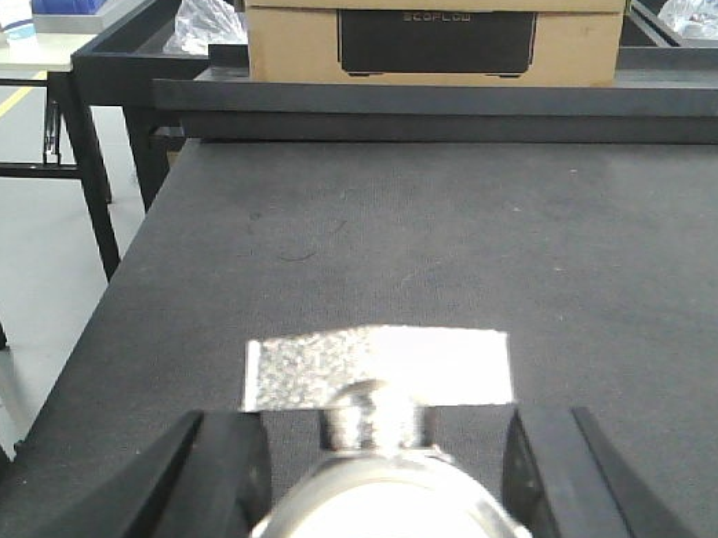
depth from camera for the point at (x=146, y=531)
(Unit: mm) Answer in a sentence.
In camera coordinates, the point at (x=146, y=531) has a depth of 83 mm.
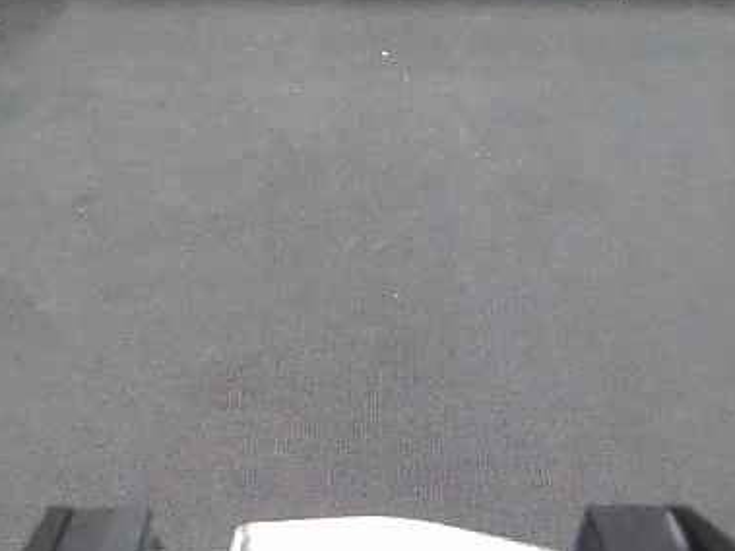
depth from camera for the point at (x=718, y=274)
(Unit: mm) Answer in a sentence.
In camera coordinates, the point at (x=718, y=274) has a depth of 551 mm.
